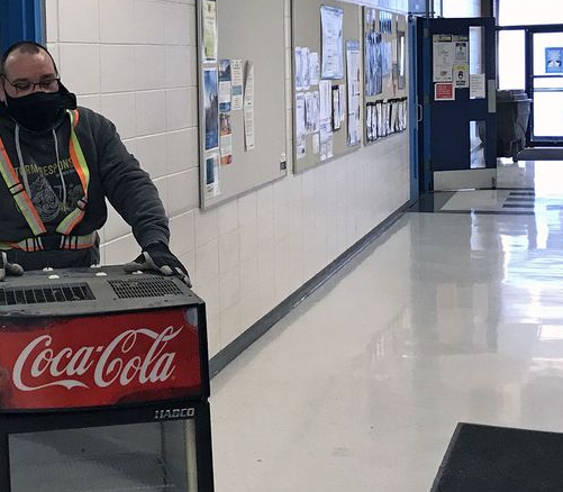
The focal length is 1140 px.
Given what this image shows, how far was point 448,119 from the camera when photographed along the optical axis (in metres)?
13.9

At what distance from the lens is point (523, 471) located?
4400 millimetres

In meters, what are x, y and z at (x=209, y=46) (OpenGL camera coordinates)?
(-0.36, 1.00, -5.76)

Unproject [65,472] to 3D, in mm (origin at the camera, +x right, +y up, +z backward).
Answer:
(-520, -545, -2724)

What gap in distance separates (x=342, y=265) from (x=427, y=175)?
5281mm

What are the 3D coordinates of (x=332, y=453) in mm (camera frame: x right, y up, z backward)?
(205, -841, -4626)

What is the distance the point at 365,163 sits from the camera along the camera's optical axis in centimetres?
999

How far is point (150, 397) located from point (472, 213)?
31.2 feet

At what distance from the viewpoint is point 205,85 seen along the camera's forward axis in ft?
18.6

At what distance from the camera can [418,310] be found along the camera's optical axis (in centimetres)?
730

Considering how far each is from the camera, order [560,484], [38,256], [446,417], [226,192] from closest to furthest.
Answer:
[38,256]
[560,484]
[446,417]
[226,192]

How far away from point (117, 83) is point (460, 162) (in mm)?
9758

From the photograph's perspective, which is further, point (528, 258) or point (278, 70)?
point (528, 258)

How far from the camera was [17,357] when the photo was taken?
2504 millimetres

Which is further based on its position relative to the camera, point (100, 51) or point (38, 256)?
point (100, 51)

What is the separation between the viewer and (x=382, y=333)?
22.1ft

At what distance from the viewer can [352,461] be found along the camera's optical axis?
4.53 m

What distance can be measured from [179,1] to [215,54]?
51cm

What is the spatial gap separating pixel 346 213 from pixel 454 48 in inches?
200

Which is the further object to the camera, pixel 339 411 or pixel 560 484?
pixel 339 411

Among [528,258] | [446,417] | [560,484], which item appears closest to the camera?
[560,484]

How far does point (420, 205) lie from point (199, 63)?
7.39 meters

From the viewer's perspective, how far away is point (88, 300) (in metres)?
2.65
